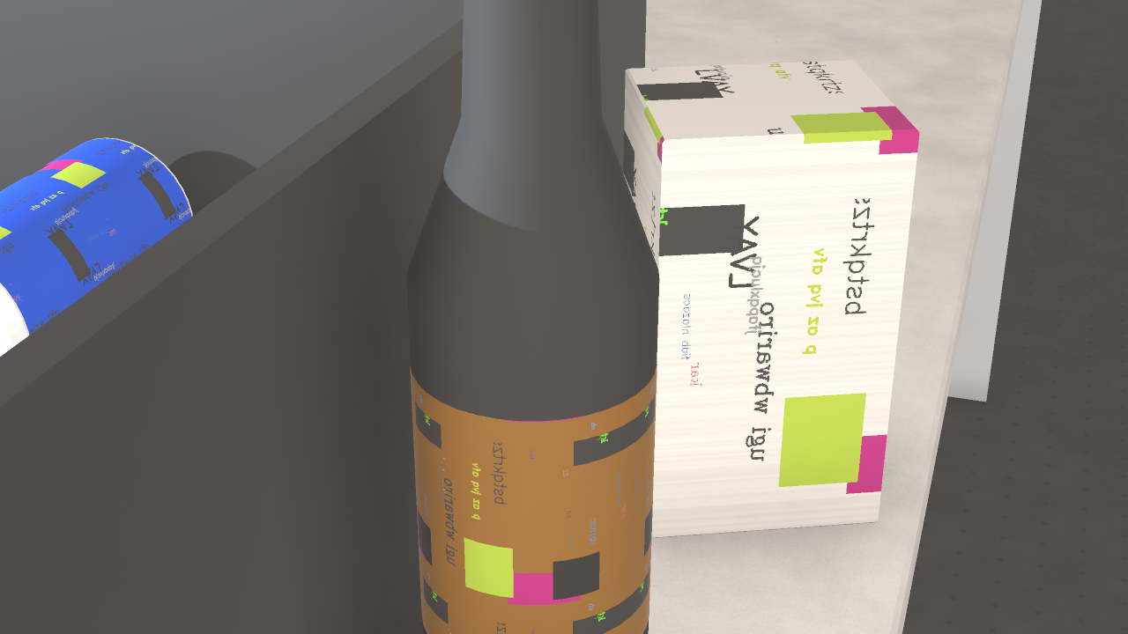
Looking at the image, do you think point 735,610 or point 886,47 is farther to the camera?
point 886,47

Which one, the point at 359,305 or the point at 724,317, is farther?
the point at 724,317

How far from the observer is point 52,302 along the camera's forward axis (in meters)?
0.579

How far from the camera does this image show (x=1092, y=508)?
6.026 ft

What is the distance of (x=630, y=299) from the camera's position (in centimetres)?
36.3

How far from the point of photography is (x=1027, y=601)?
5.511 feet

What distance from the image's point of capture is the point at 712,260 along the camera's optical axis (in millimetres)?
480

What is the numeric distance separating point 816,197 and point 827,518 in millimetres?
115

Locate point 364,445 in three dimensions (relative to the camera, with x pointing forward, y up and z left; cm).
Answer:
(40.8, -3.3, 5.1)

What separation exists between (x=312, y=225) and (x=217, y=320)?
4.4cm

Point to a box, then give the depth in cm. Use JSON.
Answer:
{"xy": [770, 287], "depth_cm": 48.7}

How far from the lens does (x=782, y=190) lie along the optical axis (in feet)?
1.550

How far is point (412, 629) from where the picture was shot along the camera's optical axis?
1.513 feet

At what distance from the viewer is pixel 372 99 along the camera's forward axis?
39.6cm

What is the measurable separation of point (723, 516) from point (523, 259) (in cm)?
19.7

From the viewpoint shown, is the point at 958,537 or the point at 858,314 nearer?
the point at 858,314

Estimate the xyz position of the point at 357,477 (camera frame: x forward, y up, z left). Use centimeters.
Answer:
(40.6, -4.1, 5.2)

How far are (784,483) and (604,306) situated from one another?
0.597ft
